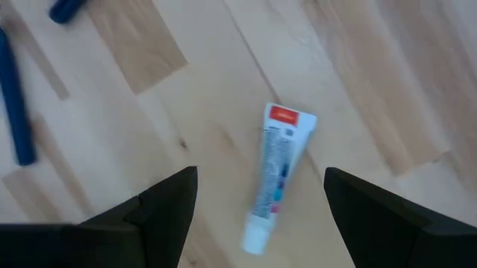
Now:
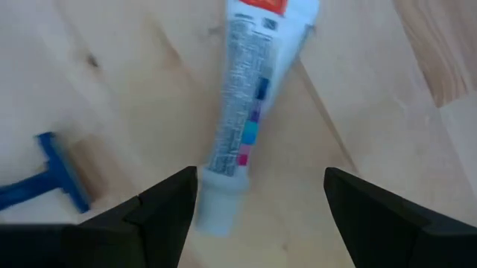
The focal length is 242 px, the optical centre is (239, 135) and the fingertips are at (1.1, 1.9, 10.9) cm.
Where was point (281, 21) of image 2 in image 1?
[295, 130]
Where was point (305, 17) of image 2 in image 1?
[309, 127]
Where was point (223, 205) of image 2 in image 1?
[261, 236]
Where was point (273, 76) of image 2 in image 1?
[291, 162]
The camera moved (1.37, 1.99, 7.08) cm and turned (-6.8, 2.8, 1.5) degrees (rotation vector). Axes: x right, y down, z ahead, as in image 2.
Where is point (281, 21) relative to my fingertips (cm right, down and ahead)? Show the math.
Same point in image 1: (295, 130)
Lens distortion: small
Without the rotation = (295, 130) rotated by (6.8, -2.8, -1.5) degrees = (283, 100)
Shift in y = 100 − 21 = 79 px
Pixels from centre = 100 − 135 = -35 px
Depth = (focal length × move down − pixels from centre × move ahead) ÷ shift = (242 × 1.99 − (-35) × 7.08) ÷ 79 = (481.58 − (-247.8)) ÷ 79 = 729.38 ÷ 79 = 9.2 cm
Right of the camera = (x − centre x) × depth ÷ focal length = (281 − 239) × 9.2 ÷ 242 = 1.6 cm
Down from the camera = (y − centre y) × depth ÷ focal length = (21 − 135) × 9.2 ÷ 242 = -4.3 cm
From the fingertips = (right, down, depth) − fingertips = (1.6, -4.3, 9.2) − (1.1, 1.9, 10.9) = (0.5, -6.2, -1.7) cm
Between the fingers? no
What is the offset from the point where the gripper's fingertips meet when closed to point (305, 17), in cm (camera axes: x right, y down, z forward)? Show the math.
Same point in image 1: (309, 127)
Lens distortion: small
Without the rotation = (309, 127) rotated by (6.8, -2.8, -1.5) degrees = (296, 97)
Shift in y = 97 − 17 = 80 px
Pixels from centre = 97 − 135 = -38 px
Depth = (focal length × move down − pixels from centre × move ahead) ÷ shift = (242 × 1.99 − (-38) × 7.08) ÷ 80 = (481.58 − (-269.04)) ÷ 80 = 750.62 ÷ 80 = 9.4 cm
Right of the camera = (x − centre x) × depth ÷ focal length = (305 − 239) × 9.4 ÷ 242 = 2.6 cm
Down from the camera = (y − centre y) × depth ÷ focal length = (17 − 135) × 9.4 ÷ 242 = -4.6 cm
From the fingertips = (right, down, depth) − fingertips = (2.6, -4.6, 9.4) − (1.1, 1.9, 10.9) = (1.5, -6.5, -1.5) cm
Between the fingers? no
